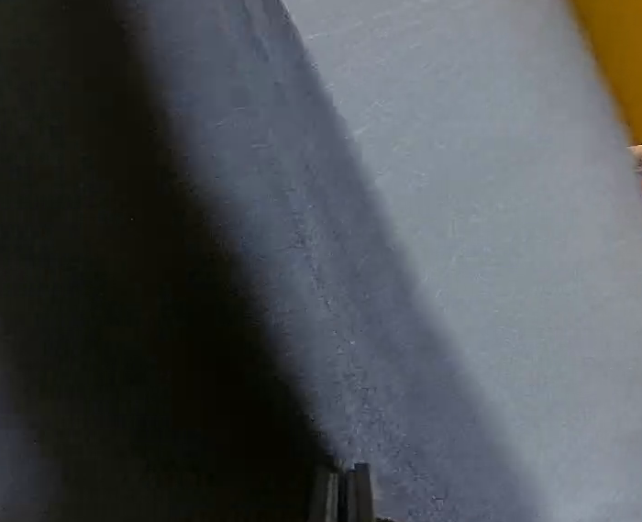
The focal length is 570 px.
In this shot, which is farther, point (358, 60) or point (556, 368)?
point (556, 368)

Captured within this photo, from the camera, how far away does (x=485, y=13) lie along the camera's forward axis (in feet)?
2.094

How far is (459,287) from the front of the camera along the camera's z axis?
382 mm

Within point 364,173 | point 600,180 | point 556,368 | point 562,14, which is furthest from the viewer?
point 562,14

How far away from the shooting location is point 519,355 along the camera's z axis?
0.432 m

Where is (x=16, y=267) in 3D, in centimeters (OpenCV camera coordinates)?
(-9.6, -0.1, 16.2)

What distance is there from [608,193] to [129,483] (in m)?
0.988

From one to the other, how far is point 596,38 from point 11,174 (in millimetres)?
1519

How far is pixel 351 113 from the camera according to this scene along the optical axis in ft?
1.114

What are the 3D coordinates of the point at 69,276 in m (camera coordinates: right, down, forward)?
(-0.083, 0.003, 0.174)

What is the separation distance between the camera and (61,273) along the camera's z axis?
0.172 m

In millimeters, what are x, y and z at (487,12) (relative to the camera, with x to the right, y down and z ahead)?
(203, -320, 647)

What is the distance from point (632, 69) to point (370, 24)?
1232mm

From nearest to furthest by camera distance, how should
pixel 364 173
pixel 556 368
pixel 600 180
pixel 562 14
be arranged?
1. pixel 364 173
2. pixel 556 368
3. pixel 600 180
4. pixel 562 14

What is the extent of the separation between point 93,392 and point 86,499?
0.035 m

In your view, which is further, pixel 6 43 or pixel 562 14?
pixel 562 14

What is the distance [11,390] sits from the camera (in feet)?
0.493

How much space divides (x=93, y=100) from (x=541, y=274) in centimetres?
45.4

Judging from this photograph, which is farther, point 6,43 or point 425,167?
point 425,167

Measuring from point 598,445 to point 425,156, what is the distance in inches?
15.72

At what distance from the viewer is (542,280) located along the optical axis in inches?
20.41

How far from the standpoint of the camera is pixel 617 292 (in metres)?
0.796

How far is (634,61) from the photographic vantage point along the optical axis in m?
1.268
